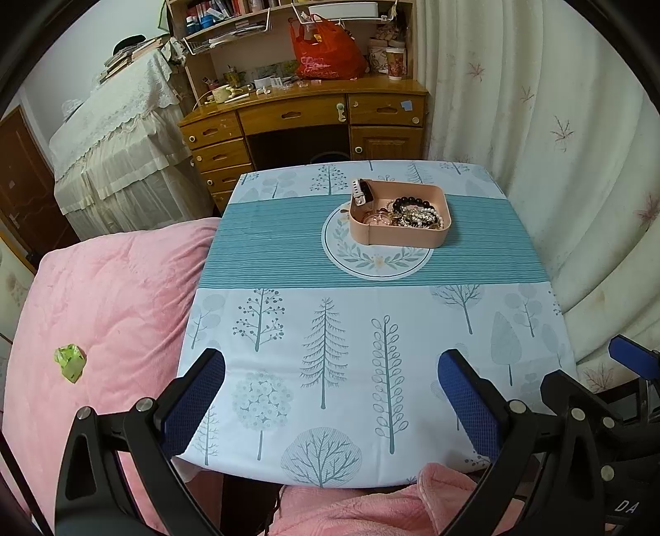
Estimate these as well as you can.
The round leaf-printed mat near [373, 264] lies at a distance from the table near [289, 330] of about 171 mm.
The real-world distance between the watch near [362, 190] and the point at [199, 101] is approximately 1261 mm.
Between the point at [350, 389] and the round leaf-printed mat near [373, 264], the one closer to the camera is the point at [350, 389].
